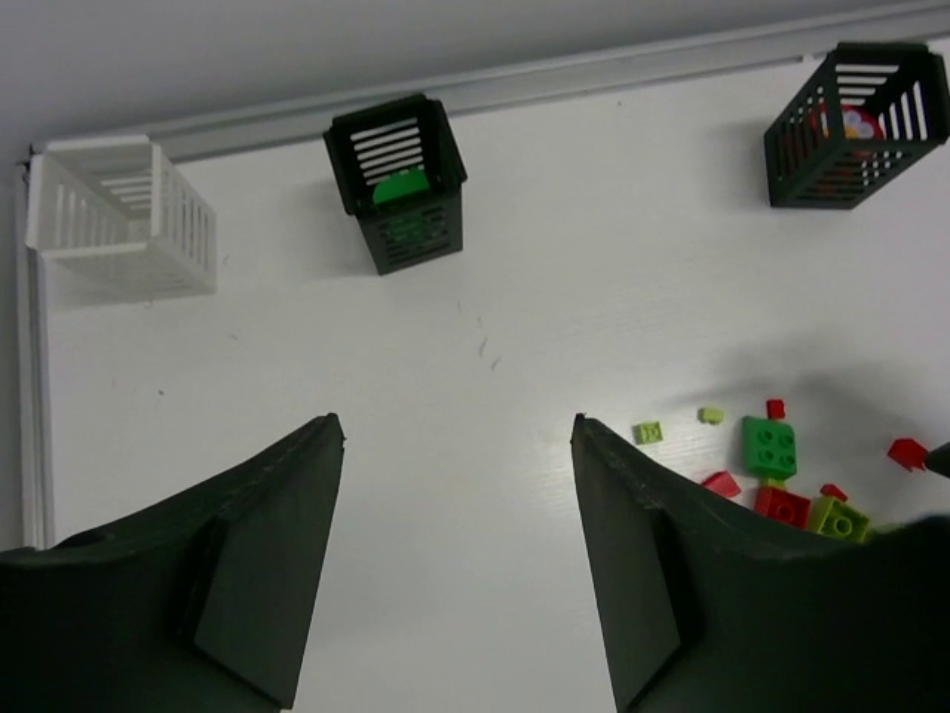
Which side of the green brick at <769, 456> do I nudge, right or left, so it ends up closer to the middle of the image? -> Right.
After a horizontal flip of this frame, like a selfie preview, where would the green brick at <769, 456> appear: left or right? -> Left.
